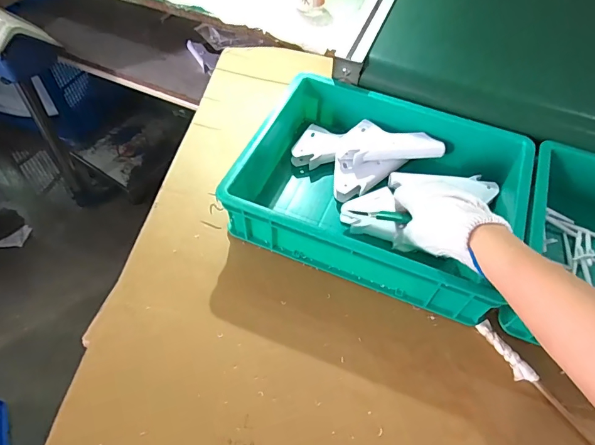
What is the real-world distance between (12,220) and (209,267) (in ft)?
4.03

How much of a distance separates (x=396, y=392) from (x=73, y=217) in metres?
1.50

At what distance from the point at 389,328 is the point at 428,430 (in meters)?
0.11

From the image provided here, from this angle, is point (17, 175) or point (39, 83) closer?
point (39, 83)

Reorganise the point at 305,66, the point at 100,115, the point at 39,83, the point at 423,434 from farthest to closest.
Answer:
1. the point at 100,115
2. the point at 39,83
3. the point at 305,66
4. the point at 423,434

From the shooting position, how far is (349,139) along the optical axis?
59.4 cm

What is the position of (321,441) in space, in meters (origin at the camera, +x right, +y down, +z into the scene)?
(0.024, 0.218, 0.406)

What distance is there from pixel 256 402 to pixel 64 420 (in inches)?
7.30

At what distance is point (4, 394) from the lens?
3.772 feet

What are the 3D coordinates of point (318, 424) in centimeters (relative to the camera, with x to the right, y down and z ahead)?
(2.2, 20.5, 41.4)

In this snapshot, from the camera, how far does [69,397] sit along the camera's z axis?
41.5 cm

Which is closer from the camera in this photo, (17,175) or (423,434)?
(423,434)

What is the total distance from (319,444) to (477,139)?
17.05 inches

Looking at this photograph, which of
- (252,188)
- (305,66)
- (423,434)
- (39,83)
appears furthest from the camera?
(39,83)

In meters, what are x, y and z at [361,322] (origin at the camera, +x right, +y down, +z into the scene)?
(0.075, 0.116, 0.477)

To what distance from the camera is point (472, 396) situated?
43.6 centimetres

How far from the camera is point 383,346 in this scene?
1.526ft

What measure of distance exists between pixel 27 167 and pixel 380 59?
4.895 feet

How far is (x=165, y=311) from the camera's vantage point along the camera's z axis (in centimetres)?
47.2

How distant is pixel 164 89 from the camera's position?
105.1cm

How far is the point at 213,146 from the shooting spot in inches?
24.63

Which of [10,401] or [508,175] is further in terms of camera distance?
[10,401]

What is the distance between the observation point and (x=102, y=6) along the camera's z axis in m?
1.18
